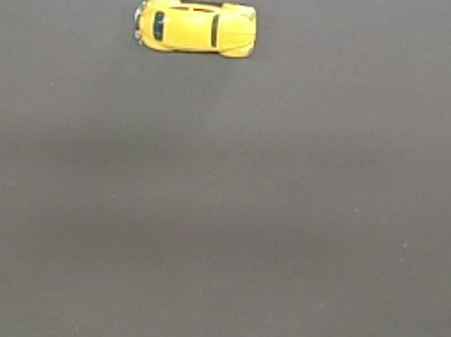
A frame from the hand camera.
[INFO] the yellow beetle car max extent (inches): 4.2
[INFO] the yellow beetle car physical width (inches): 1.7
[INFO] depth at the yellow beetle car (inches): 23.9
